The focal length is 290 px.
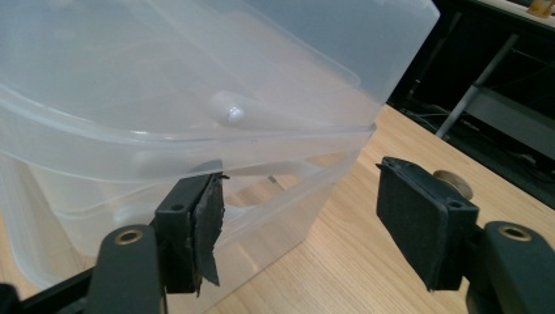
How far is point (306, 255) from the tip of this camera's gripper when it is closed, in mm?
145

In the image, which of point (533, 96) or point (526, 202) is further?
point (533, 96)

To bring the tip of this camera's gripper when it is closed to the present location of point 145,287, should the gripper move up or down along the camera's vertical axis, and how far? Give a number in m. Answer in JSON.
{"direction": "down", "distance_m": 0.018}

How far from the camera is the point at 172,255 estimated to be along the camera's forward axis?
69 mm

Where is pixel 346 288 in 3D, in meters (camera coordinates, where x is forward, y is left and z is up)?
(0.221, -0.054, -0.103)

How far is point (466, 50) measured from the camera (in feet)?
5.282

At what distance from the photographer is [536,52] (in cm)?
124.2

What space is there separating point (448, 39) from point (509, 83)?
41.5cm

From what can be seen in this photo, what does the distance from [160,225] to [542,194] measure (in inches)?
77.89

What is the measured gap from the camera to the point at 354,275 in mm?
230

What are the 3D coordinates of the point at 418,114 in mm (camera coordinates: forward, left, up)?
(1806, -900, 271)

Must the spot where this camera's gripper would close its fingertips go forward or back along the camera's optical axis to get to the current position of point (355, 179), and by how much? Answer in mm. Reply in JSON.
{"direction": "forward", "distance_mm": 201}

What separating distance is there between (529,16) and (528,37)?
105 millimetres

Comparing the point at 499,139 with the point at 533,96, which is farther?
the point at 499,139

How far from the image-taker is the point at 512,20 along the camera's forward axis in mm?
805

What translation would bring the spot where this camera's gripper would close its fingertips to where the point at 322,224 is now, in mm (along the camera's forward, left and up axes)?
(149, -33, -55)

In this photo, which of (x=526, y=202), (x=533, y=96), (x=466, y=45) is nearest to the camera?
(x=526, y=202)

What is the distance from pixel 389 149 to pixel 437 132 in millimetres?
1417

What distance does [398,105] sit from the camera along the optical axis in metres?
1.797

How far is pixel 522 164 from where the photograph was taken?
161.2 cm

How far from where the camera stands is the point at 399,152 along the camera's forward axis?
1.210 feet

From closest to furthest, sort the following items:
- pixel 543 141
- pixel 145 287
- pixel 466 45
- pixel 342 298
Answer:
pixel 145 287
pixel 342 298
pixel 543 141
pixel 466 45

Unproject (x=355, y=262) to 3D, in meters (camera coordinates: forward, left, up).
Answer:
(0.239, -0.066, -0.089)

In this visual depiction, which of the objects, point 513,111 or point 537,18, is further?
point 513,111

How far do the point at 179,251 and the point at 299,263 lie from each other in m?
0.177

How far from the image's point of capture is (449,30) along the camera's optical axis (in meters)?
1.558

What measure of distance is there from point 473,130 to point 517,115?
1.603 ft
